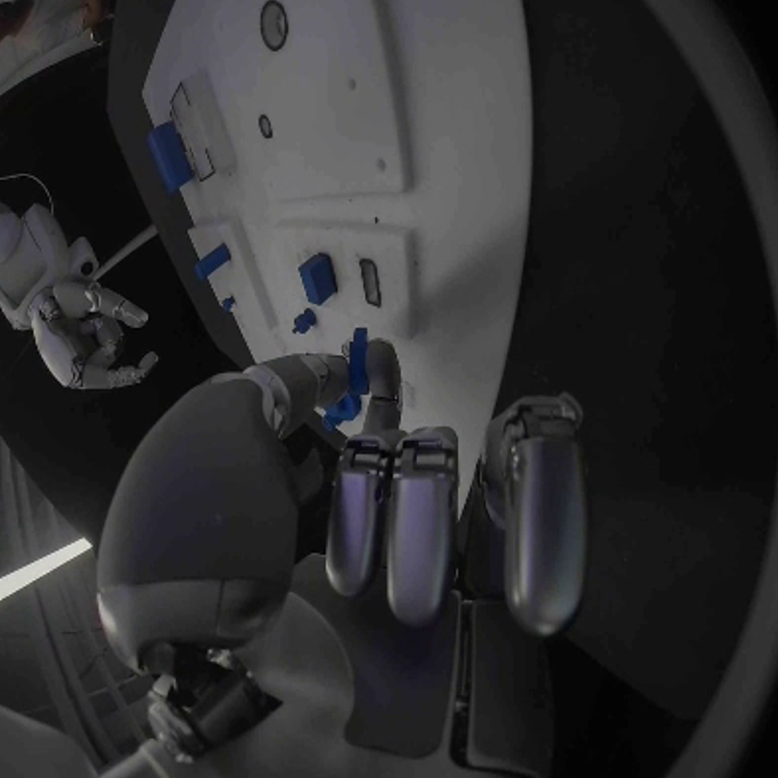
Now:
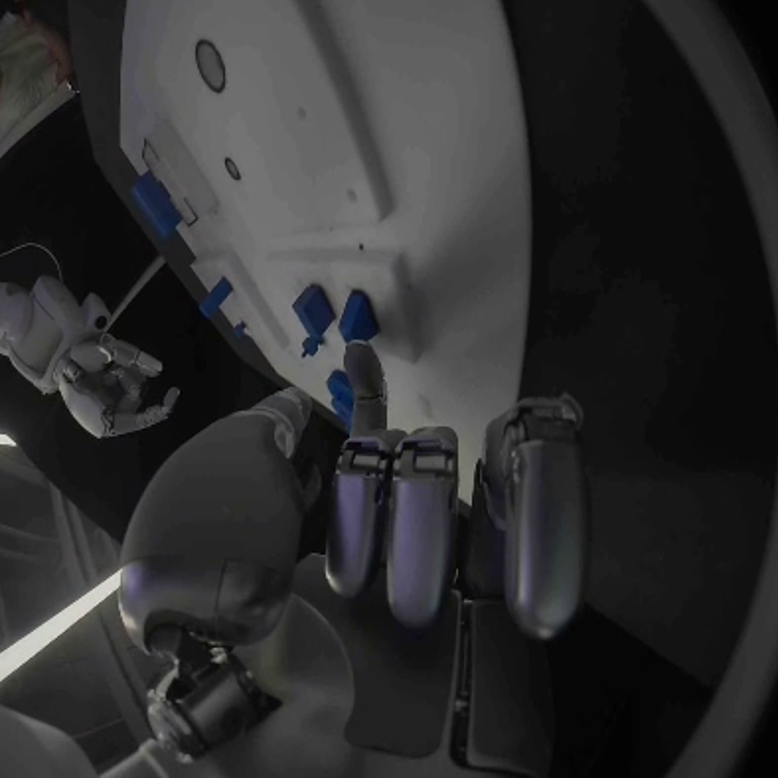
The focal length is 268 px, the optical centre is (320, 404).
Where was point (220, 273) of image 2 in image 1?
[220, 238]
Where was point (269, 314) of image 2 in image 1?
[262, 290]
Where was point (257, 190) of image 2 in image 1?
[285, 151]
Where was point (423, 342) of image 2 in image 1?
[420, 322]
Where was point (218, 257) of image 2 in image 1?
[220, 222]
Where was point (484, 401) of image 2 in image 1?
[470, 388]
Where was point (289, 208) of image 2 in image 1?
[314, 172]
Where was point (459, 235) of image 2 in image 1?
[469, 219]
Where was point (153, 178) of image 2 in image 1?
[173, 128]
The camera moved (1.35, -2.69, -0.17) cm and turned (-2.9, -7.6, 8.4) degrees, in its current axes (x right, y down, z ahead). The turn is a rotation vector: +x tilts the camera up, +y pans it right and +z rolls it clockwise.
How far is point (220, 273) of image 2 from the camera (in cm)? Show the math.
In image 1: (220, 238)
Lens distortion: too large to triangulate
Estimated depth ≈ 25.4 cm
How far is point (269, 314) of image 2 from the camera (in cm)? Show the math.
In image 1: (262, 290)
Lens distortion: too large to triangulate
Estimated depth ≈ 26.7 cm
